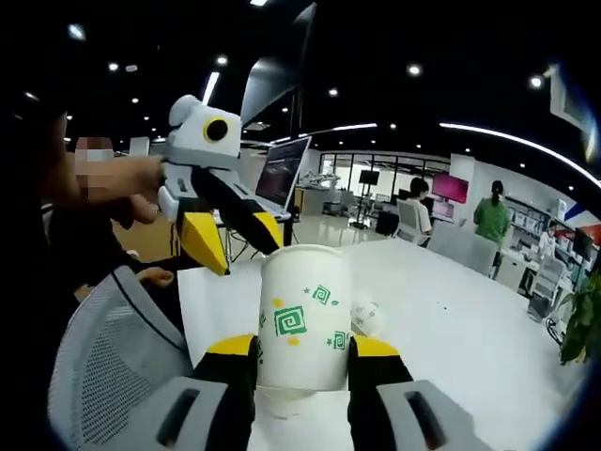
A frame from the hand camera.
Query: Determine whether the surface at (384, 234) is positioned farther from the camera than the table seen at (460, 329). Write 1 for yes and 0 for no.
Result: 1
Query: Find the depth of the surface at (153, 322). [mm] Number only.
Result: 209
Query: What distance is there between the table seen at (460, 329) and the surface at (384, 234) (mm)? Number only.
Result: 3933
Query: What distance is the surface at (283, 250) from the camera at (mm)? Number only.
Result: 121
